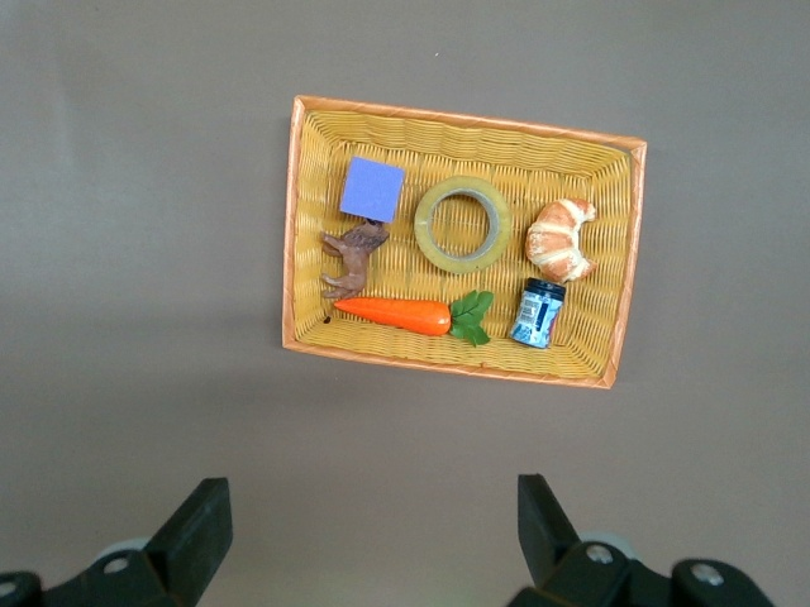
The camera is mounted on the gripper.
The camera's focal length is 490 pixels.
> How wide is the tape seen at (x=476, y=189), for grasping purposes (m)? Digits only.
0.109
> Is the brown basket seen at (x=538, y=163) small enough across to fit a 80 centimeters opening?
yes
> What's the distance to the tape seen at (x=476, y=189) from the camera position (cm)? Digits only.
55.8
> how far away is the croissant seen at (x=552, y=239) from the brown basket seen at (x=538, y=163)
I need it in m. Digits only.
0.096
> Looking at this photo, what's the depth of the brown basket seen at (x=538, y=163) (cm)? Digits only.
58.5
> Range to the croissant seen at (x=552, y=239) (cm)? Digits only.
56.5
